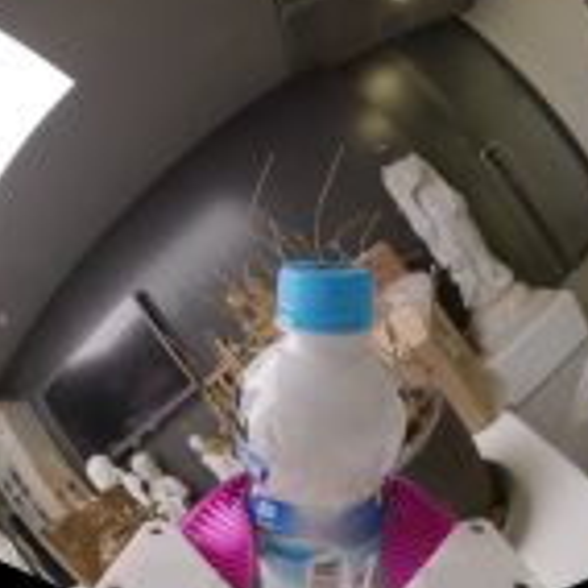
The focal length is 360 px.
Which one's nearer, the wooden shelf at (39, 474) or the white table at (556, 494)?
The white table

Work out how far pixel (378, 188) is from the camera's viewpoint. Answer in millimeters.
About 2509 millimeters

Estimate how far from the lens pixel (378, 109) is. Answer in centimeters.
About 268.7 centimeters

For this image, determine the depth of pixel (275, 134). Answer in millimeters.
About 2601 millimeters

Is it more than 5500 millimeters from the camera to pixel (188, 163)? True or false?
False

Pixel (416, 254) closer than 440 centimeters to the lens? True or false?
True

